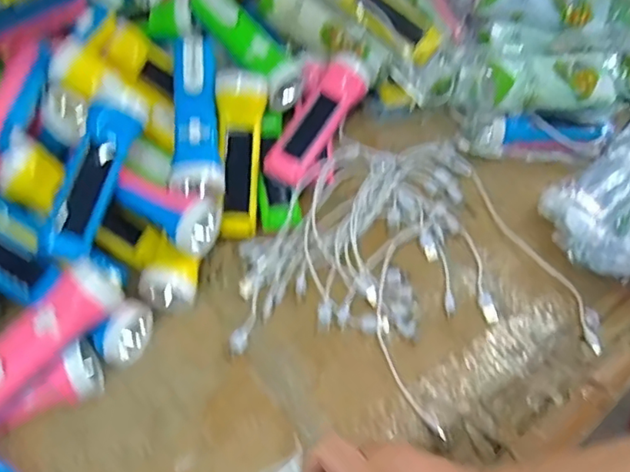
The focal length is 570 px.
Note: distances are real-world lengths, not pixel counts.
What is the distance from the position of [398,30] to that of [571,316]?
363mm

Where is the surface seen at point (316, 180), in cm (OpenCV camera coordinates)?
(0.2, -6.0, 61.8)

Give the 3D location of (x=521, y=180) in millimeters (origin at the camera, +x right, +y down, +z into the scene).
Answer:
(241, -65, 666)

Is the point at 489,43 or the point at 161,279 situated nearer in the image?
the point at 161,279

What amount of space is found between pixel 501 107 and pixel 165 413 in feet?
1.550

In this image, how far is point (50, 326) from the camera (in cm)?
48.5

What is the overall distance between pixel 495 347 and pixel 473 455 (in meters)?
0.108

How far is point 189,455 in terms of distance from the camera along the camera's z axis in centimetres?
52.6

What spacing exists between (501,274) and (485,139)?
0.527ft

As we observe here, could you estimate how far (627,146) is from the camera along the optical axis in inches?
26.31

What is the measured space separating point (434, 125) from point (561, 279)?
0.757 feet

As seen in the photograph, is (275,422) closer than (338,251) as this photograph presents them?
Yes

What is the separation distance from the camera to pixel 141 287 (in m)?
0.562

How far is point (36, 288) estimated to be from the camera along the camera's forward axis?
513 millimetres

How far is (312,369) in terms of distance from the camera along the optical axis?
1.841 ft

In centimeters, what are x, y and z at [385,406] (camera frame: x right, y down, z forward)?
(6.7, 16.2, 54.8)

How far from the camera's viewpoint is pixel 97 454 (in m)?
0.520

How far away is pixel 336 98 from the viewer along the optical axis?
62.9cm

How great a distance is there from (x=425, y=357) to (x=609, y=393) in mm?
181

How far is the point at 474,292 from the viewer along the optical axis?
0.606 metres

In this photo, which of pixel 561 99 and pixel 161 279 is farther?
pixel 561 99
